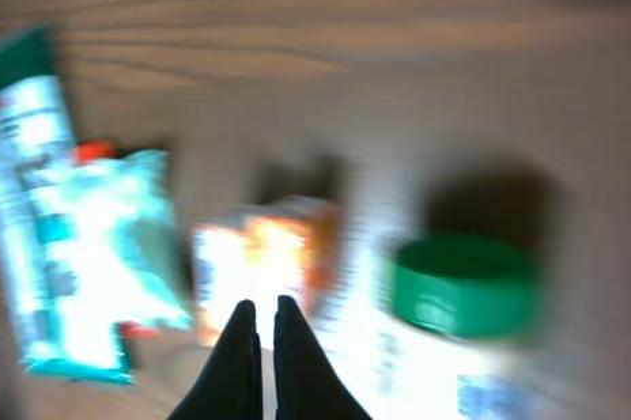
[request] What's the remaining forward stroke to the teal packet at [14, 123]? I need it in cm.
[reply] Roughly 26.2 centimeters ahead of the tips.
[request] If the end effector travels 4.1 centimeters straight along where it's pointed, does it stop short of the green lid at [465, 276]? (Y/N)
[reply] Y
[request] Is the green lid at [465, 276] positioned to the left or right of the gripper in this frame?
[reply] The green lid at [465, 276]? right.
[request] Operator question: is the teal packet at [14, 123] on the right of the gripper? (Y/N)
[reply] N
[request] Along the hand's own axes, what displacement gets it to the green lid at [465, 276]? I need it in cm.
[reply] Go 8.1 centimeters right, 3.7 centimeters down and 6.9 centimeters forward.
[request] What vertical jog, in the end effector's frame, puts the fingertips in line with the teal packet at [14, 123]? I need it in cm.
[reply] Move 3.8 centimeters down.
